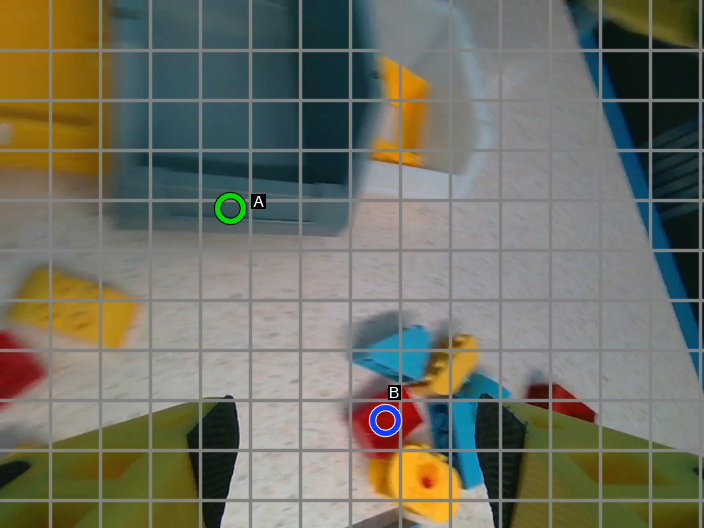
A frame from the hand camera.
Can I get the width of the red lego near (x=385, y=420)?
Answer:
I'd estimate 50mm.
